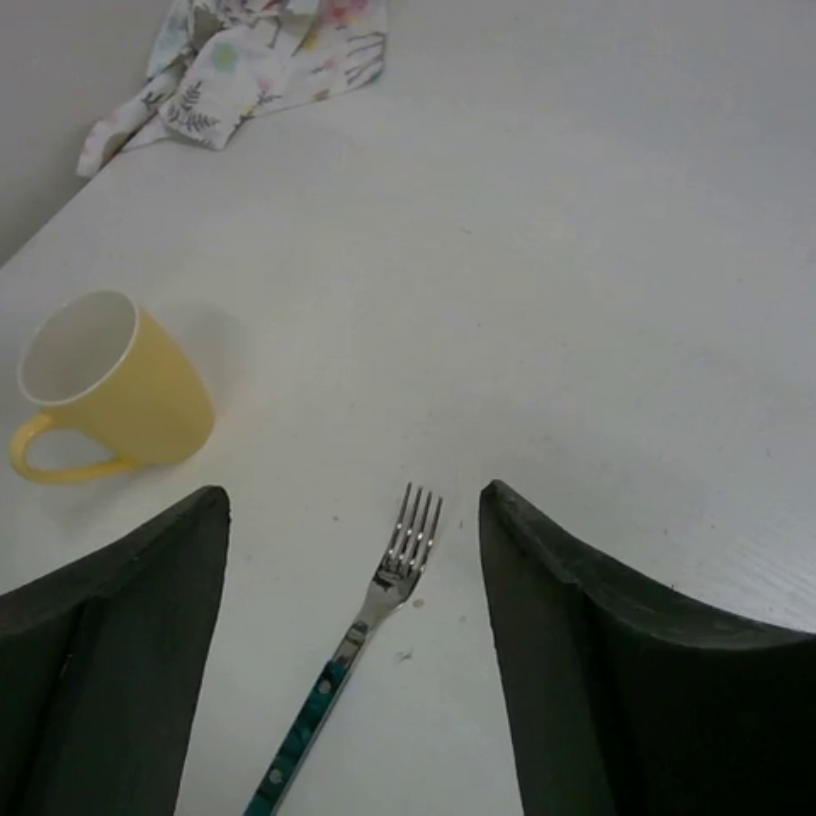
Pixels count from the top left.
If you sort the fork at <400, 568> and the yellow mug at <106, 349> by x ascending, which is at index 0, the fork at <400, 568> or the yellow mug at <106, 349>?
the yellow mug
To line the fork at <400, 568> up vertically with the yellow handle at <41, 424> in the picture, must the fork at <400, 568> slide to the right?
no
